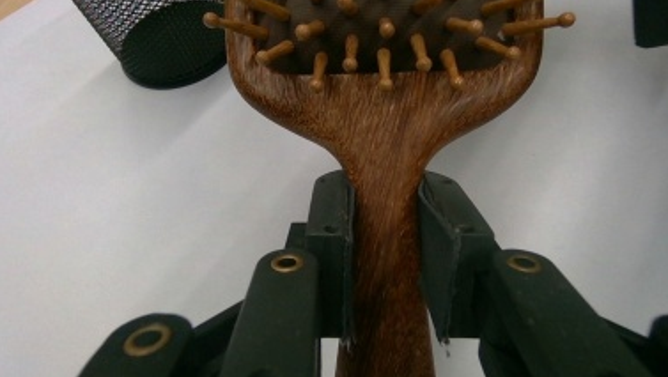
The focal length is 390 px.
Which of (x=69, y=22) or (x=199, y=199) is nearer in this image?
(x=199, y=199)

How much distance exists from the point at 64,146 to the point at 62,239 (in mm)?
66

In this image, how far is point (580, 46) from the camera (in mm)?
215

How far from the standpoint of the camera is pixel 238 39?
0.080 meters

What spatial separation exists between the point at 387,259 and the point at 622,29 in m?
0.234

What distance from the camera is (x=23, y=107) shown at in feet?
0.837

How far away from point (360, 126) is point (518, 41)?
0.042 metres

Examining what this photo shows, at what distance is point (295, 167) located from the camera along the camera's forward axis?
20.1cm

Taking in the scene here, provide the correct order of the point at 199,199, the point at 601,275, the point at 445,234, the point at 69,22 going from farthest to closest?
the point at 69,22
the point at 199,199
the point at 601,275
the point at 445,234

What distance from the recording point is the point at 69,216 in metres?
0.205

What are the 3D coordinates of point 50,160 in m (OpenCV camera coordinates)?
(-0.166, -0.017, 0.228)

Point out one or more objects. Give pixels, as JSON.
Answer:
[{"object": "mesh cup", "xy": [147, 22]}]

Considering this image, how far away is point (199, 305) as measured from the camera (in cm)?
17.2

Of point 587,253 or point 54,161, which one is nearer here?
point 587,253

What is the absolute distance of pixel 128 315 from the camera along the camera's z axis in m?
0.174

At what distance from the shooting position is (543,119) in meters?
0.194

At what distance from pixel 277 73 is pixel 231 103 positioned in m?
0.162

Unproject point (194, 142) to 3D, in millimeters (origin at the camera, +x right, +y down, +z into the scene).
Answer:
(-79, -26, 220)
